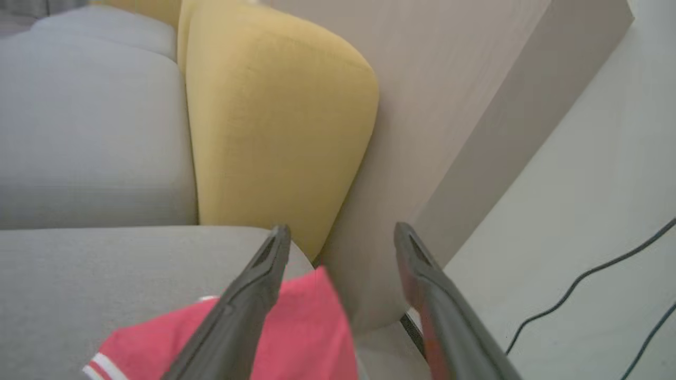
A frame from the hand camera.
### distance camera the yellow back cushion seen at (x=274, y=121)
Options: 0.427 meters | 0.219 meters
0.427 meters

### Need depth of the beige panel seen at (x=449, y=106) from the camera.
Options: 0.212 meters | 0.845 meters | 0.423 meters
0.423 meters

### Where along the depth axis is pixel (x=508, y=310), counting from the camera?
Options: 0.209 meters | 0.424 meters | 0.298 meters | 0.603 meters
0.603 meters

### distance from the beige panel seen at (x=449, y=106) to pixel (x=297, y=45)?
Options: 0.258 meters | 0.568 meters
0.258 meters

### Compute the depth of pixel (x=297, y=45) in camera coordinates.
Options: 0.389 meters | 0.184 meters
0.389 meters

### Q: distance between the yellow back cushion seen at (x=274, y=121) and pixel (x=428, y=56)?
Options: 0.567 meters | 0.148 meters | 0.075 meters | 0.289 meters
0.289 meters

